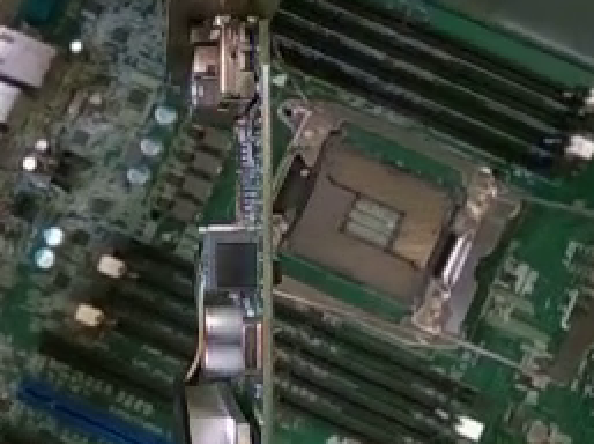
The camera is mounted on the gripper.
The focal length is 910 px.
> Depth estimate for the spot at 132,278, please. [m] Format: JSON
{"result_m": 0.353}
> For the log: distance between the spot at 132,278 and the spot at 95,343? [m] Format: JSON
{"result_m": 0.030}
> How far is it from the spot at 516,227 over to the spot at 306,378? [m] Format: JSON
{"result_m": 0.100}
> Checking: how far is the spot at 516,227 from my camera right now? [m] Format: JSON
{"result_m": 0.368}
